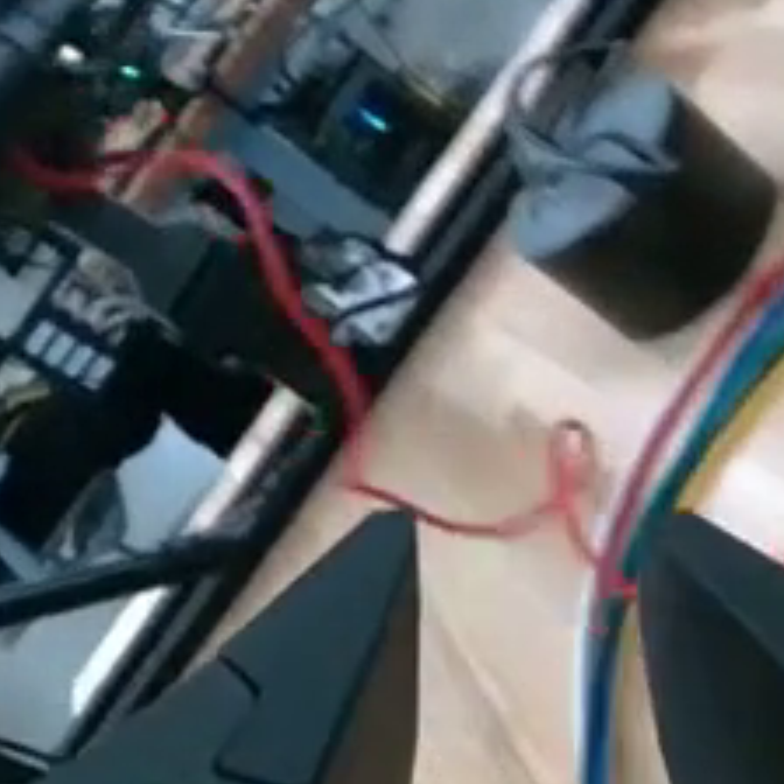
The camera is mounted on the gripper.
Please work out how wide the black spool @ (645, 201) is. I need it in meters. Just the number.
0.102
